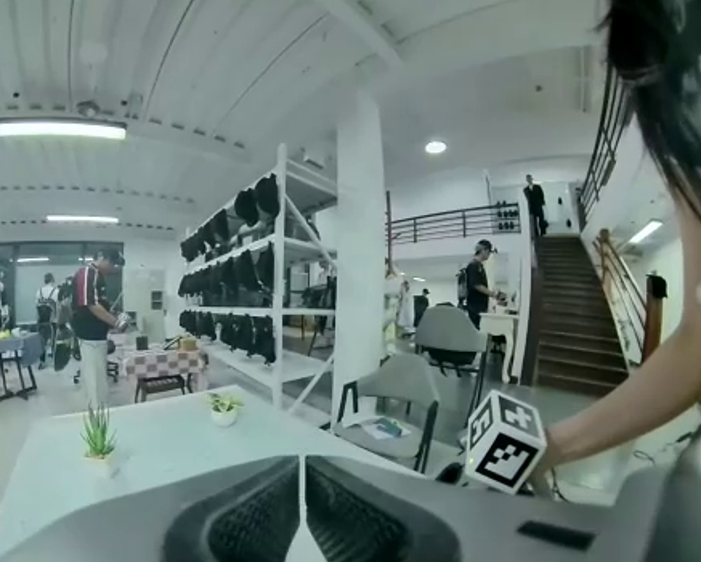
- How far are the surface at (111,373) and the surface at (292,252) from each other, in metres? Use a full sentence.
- Going straight from the surface at (111,373) to the surface at (292,252) covers 3.497 metres.
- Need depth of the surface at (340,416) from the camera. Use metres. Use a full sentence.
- Seen from the camera, the surface at (340,416) lies at a depth of 1.204 metres.
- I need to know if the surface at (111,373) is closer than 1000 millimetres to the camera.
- No
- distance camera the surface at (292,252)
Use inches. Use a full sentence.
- The z-distance from the camera to the surface at (292,252) is 68.0 inches.
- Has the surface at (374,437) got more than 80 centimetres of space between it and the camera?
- Yes
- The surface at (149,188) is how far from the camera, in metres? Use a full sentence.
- Along the camera's viewing axis, the surface at (149,188) is 3.061 metres out.
